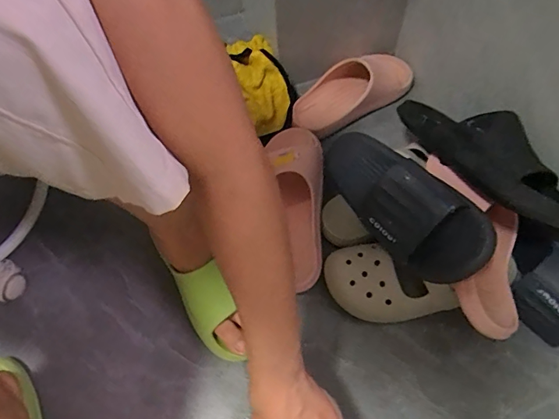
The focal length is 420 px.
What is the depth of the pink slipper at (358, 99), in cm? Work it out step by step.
Edges: (291, 125), (408, 64)
Real size across the line of sight ~ 22.1 cm
Size in the image = sqrt((408 - 291)**2 + (125 - 64)**2) = 132 px
Distance = focal length * real size / size in the image = 420 * 22.1 / 132 = 70.3 cm
